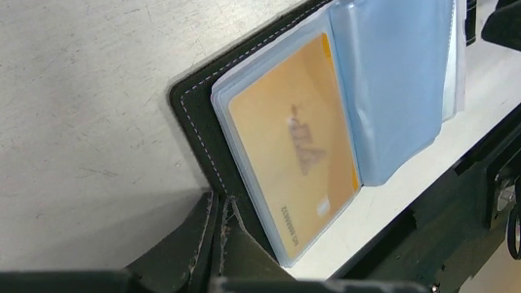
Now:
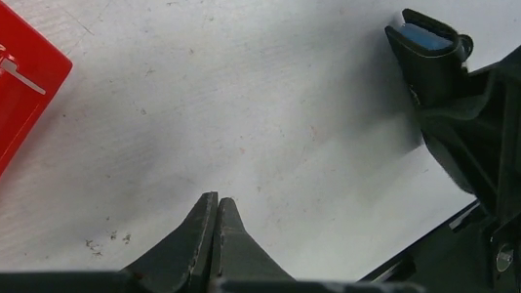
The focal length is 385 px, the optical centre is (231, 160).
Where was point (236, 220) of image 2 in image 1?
on the gripper
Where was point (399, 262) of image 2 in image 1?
[398, 218]
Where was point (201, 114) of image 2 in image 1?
[114, 58]
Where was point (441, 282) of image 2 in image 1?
[440, 233]
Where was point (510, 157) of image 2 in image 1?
moved
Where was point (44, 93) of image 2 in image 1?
out of view
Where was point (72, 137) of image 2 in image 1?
out of view
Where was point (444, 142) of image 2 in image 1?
moved
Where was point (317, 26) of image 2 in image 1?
out of view
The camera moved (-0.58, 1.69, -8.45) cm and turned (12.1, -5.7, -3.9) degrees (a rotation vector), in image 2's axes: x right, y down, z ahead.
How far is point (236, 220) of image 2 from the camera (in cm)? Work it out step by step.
In image 1: it moves with the camera, so can't triangulate
Estimated depth ≈ 11.5 cm
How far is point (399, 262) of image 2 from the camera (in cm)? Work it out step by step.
In image 1: (398, 218)
Lens distortion: small
With the camera's turn undone = (398, 218) rotated by (-12.1, 5.7, 3.9) degrees = (450, 325)
Shift in y = 325 - 262 = 63 px
Pixels from centre = 325 - 160 = 165 px
Depth = (focal length · move down - pixels from centre · move ahead) / shift = (385 · 1.69 - 165 · (-8.45)) / 63 = (650.65 - (-1394.25)) / 63 = 2044.9 / 63 = 32.5 cm
